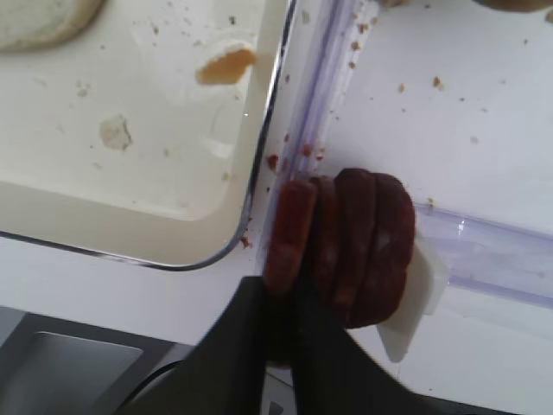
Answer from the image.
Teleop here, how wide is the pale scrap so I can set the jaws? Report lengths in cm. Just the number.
1.1
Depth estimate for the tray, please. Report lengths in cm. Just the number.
18.0
